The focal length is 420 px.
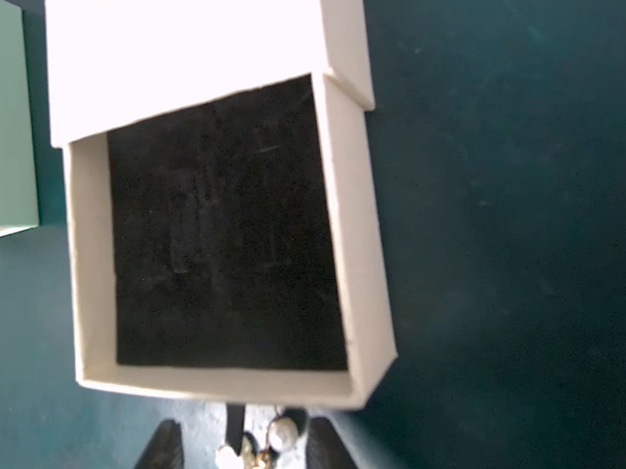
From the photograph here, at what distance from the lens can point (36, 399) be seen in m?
0.16

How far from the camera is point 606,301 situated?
0.10 m

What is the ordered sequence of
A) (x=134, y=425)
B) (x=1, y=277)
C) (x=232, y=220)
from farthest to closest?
1. (x=1, y=277)
2. (x=134, y=425)
3. (x=232, y=220)

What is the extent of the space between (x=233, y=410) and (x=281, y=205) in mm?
64

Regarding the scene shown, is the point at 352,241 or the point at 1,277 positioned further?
the point at 1,277

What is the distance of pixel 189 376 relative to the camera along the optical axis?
104mm

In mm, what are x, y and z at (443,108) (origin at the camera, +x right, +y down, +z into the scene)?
(31, -29, 111)

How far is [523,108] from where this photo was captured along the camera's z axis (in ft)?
0.35

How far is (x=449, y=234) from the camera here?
111mm

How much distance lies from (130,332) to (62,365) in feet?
0.22

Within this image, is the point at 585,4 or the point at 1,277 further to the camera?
the point at 1,277

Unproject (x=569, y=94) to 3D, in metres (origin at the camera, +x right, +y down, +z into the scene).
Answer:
(0.054, -0.029, 0.104)

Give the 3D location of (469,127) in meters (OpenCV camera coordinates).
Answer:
(0.036, -0.024, 0.110)

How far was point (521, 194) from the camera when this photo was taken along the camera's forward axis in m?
0.11

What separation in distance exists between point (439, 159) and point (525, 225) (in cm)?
2.3

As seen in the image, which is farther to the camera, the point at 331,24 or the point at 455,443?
the point at 455,443

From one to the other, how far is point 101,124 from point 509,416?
11.5cm

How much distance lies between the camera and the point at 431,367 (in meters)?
0.11

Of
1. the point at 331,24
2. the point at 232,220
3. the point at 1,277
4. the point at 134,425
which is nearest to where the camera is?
the point at 331,24

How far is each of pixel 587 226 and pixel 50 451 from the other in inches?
7.39

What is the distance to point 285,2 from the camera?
8.3 cm

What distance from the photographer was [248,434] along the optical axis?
12.7cm
